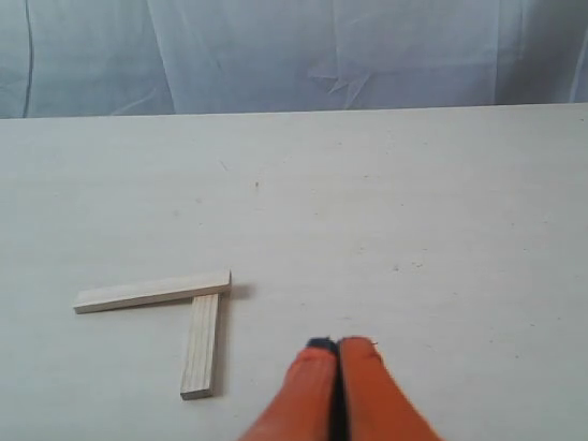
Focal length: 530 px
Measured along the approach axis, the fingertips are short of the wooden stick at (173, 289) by 0.249 m.
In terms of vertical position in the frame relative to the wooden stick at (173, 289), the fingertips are further down.
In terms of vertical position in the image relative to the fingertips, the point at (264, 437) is further down.
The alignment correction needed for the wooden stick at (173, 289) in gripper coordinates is 0.120 m to the left and 0.099 m down.
